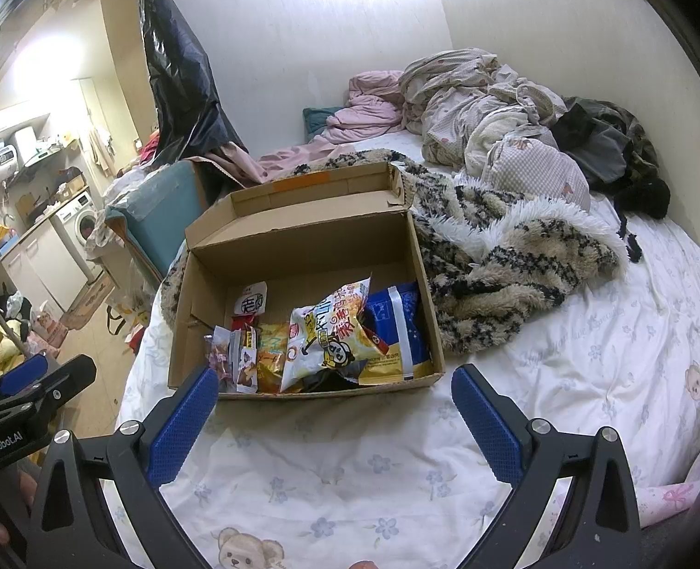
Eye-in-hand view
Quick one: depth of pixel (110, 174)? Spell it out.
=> two thousand eighty-seven millimetres
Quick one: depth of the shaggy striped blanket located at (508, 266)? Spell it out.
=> three hundred one millimetres
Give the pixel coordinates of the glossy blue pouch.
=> (402, 321)
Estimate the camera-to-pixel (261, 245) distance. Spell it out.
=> three hundred thirty-four millimetres
